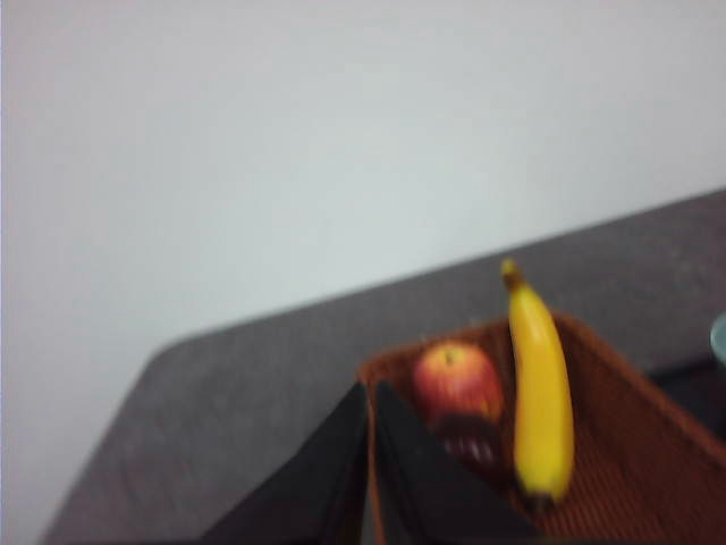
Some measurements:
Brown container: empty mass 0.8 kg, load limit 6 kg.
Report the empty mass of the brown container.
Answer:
The brown container has an empty mass of 0.8 kg.
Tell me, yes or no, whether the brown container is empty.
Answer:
No, the brown container has things in it.
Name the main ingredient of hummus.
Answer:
Chickpeas
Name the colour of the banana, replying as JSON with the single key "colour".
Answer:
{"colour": "yellow"}
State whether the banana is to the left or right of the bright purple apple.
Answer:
The banana is to the right of the apple, but the apple is red with some yellow, not bright purple.
The basket at pixel (635, 455) — depth?
Answer:
13.2 in
From where this photo was taken, how far away is pixel (182, 329)?
Answer:
29.3 in
Work out how far the basket at pixel (635, 455) is from pixel (448, 227).
Answer:
17.8 in
Work out how far pixel (692, 183) is from the camera's viewpoint.
Answer:
30.6 in
